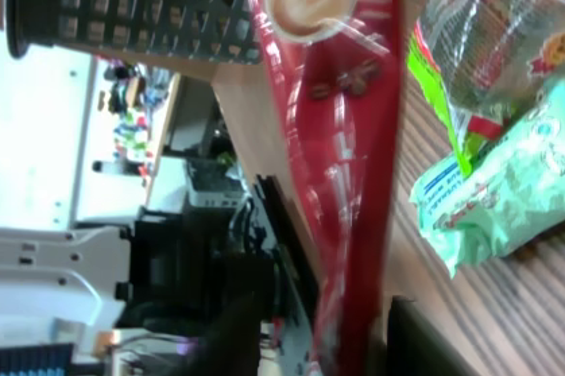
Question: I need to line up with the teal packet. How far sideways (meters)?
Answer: Right by 0.096 m.

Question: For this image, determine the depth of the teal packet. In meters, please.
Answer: 0.180 m.

